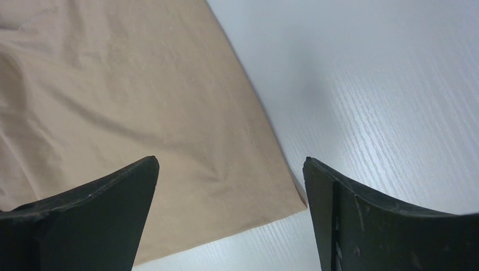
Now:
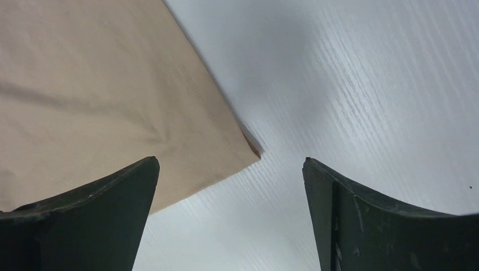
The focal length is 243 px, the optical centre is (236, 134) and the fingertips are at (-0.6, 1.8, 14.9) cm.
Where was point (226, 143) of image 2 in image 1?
[277, 190]
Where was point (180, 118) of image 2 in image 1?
[239, 163]
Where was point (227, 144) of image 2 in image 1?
[278, 191]
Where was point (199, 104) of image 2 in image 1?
[258, 154]
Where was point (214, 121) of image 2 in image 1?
[270, 169]
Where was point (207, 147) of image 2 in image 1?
[259, 191]
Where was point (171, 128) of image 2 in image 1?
[230, 170]
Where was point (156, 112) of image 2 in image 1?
[219, 155]
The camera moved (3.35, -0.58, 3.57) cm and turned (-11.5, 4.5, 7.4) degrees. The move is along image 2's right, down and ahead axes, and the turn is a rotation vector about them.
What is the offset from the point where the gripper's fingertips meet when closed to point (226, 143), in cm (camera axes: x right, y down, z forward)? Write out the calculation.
In image 1: (277, 190)
Lens distortion: small
Corrected for the turn = (277, 190) rotated by (11.5, -4.5, -7.4) degrees = (260, 136)
Parallax in x = 260 - 226 = 34 px
Pixels from centre = 260 - 236 = 24 px
Depth = (focal length · move right - pixels from centre · move ahead) / parallax = (243 · 3.35 - 24 · 3.57) / 34 = (814.05 - 85.68) / 34 = 728.37 / 34 = 21.4 cm
Right of the camera = (x - centre x) · depth / focal length = (226 - 236) · 21.4 / 243 = -0.9 cm
Down from the camera = (y - centre y) · depth / focal length = (143 - 134) · 21.4 / 243 = 0.8 cm
From the fingertips = (right, down, depth) - fingertips = (-0.9, 0.8, 21.4) - (-0.6, 1.8, 14.9) = (-0.3, -1.0, 6.5) cm
Between the fingers? no
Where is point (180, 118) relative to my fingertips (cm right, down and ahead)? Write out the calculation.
In image 1: (239, 163)
Lens distortion: small
Corrected for the turn = (239, 163) rotated by (11.5, -4.5, -7.4) degrees = (220, 115)
Parallax in x = 220 - 180 = 40 px
Pixels from centre = 220 - 236 = -16 px
Depth = (focal length · move right - pixels from centre · move ahead) / parallax = (243 · 3.35 - (-16) · 3.57) / 40 = (814.05 - (-57.12)) / 40 = 871.17 / 40 = 21.8 cm
Right of the camera = (x - centre x) · depth / focal length = (180 - 236) · 21.8 / 243 = -5.0 cm
Down from the camera = (y - centre y) · depth / focal length = (118 - 134) · 21.8 / 243 = -1.4 cm
From the fingertips = (right, down, depth) - fingertips = (-5.0, -1.4, 21.8) - (-0.6, 1.8, 14.9) = (-4.4, -3.2, 6.9) cm
Between the fingers? no
